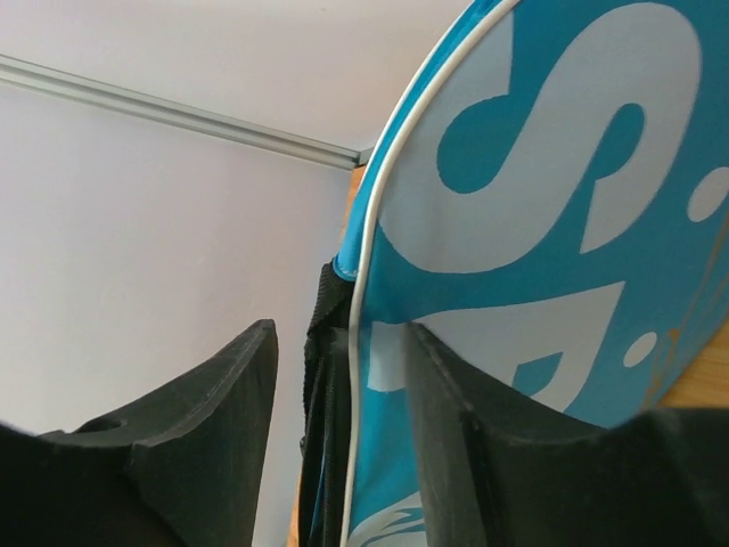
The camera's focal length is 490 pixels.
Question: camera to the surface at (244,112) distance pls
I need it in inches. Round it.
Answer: 28 inches.

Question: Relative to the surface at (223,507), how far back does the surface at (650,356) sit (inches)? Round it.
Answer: 6 inches.

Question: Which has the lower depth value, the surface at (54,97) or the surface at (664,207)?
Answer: The surface at (664,207).

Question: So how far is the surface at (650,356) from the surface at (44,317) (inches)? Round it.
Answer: 30 inches.

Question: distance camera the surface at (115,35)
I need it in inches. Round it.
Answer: 20 inches.

